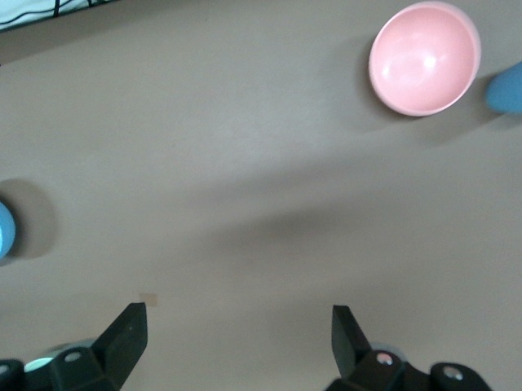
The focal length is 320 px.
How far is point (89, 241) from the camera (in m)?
0.516
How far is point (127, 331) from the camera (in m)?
0.128
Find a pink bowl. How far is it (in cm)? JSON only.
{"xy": [424, 59], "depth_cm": 43.5}
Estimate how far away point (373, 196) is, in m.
0.483
